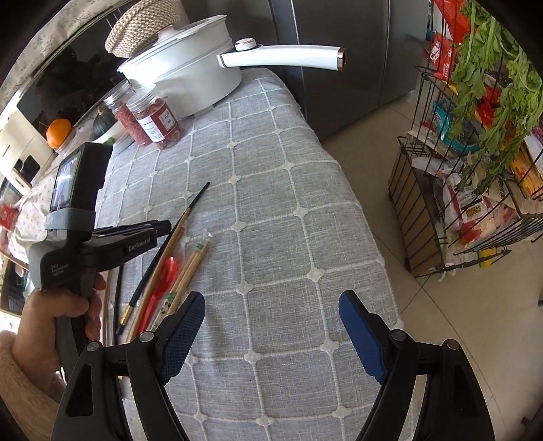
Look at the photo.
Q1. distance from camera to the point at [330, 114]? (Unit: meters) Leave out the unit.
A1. 0.530

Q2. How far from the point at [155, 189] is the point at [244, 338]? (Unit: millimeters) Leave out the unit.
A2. 256

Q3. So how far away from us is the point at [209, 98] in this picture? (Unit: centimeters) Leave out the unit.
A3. 31.4

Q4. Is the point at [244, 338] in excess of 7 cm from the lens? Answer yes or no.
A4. yes

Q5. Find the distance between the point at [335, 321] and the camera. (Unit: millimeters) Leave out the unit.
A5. 173

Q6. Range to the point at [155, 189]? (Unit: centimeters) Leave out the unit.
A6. 28.7

